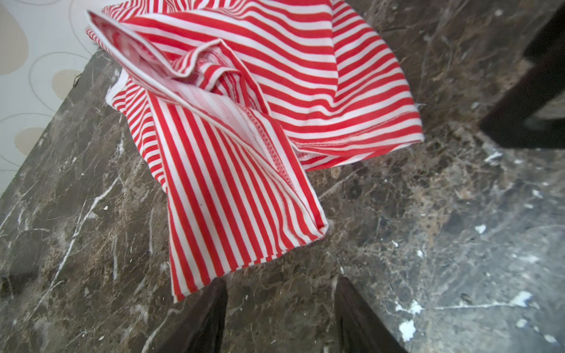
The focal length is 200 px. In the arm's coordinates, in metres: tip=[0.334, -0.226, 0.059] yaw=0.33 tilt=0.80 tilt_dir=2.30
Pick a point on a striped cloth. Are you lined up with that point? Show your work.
Striped cloth: at (257, 92)
Where the gripper would land, going straight down: (304, 272)
Offset right in the image: about -0.017 m
Offset up in the image: about 0.111 m
Image right, in the arm's axes = (cos(yaw), sin(yaw)) = (cos(0.33), sin(0.33)) = (0.946, 0.324)
Image up, in the arm's axes = (-sin(yaw), cos(yaw)) = (-0.324, 0.946)
Move = offset right * image right + offset up * image up = -0.017 * (0.946, 0.324) + 0.111 * (-0.324, 0.946) = (-0.052, 0.099) m
Target = tip + move = (0.334, -0.226) + (-0.052, 0.099) = (0.282, -0.127) m
Length of the move = sqrt((-0.052)^2 + 0.099^2) = 0.112 m
Lined up (within 0.02 m)? 0.112 >= 0.02, so no
